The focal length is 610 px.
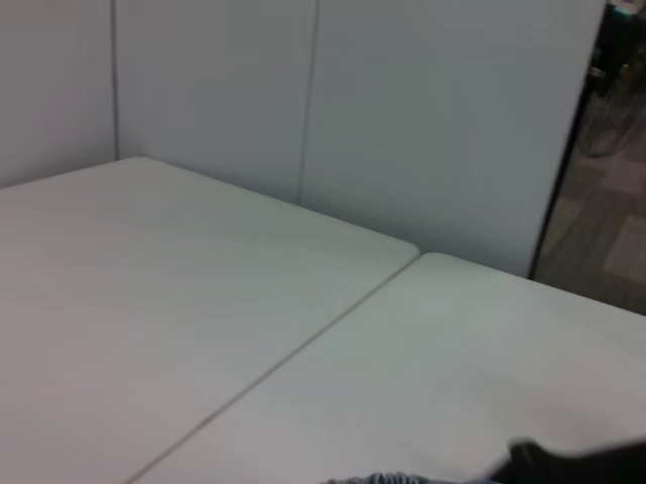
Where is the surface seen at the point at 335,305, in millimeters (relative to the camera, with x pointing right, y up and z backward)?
(23, -72, -733)

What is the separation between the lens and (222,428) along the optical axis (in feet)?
1.715

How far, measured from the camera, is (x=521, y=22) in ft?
2.707

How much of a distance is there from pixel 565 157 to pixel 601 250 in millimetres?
1832

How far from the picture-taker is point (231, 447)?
1.649 feet

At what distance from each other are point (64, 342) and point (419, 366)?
1.164 feet

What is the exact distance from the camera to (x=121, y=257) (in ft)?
2.575

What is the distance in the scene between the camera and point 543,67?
83.6 cm

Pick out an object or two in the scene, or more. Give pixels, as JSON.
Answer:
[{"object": "waistband", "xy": [379, 478]}]

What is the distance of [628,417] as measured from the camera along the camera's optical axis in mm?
592

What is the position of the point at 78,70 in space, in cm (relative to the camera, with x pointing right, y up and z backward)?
(-39.6, 29.2, -103.3)

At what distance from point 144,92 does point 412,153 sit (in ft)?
1.627

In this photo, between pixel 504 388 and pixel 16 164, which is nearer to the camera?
pixel 504 388

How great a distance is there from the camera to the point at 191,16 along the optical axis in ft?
3.347

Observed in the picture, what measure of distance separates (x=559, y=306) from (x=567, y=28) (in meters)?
0.361

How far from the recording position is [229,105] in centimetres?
105.4

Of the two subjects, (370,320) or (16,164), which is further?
(16,164)

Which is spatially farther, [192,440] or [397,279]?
[397,279]
